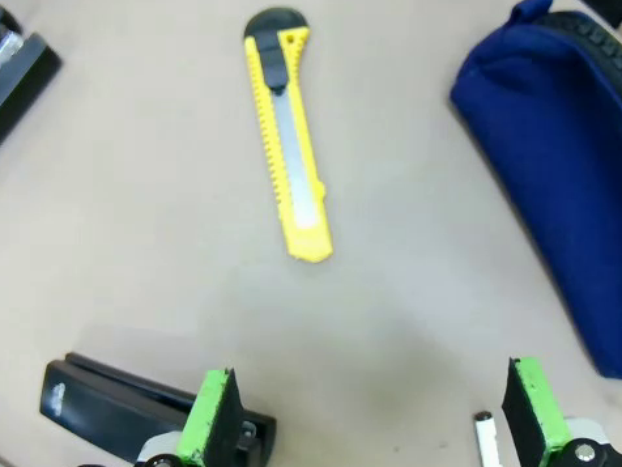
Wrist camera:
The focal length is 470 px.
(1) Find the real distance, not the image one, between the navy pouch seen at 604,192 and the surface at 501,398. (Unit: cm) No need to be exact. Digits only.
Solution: 13
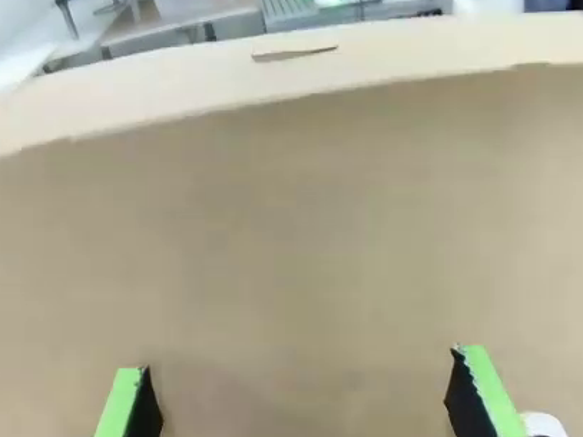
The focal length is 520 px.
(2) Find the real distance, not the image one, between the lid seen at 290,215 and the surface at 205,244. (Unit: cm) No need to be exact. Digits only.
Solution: 2
